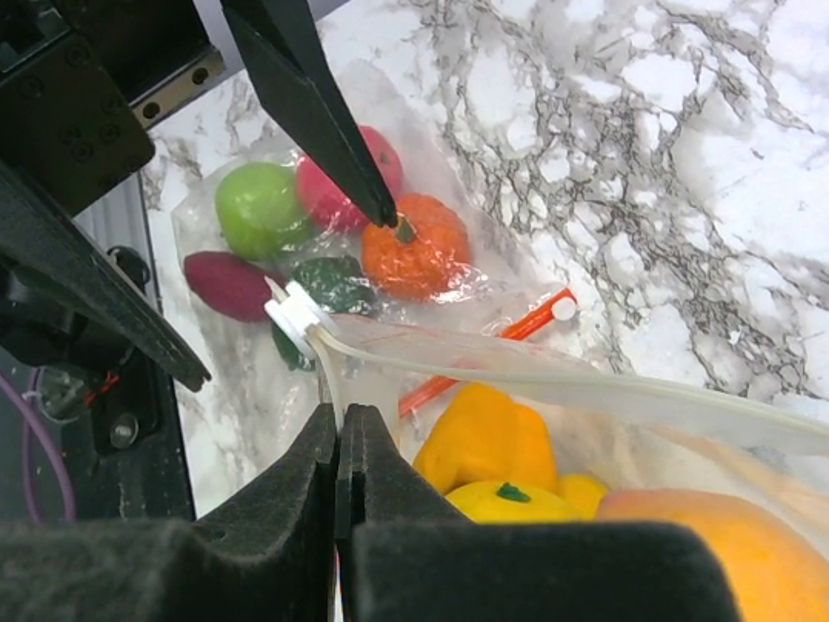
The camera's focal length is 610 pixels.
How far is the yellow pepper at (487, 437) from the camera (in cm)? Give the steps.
Real span ≈ 6.5 cm
Endpoints: (426, 439), (547, 437)
Span in pixels = √((547 - 426)² + (439 - 437)²) = 121 px
Depth = focal length × real span / span in pixels = 610 × 6.5 / 121 = 32.8 cm
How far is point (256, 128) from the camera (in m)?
0.589
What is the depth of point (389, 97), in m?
0.532
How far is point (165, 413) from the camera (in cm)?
51.7
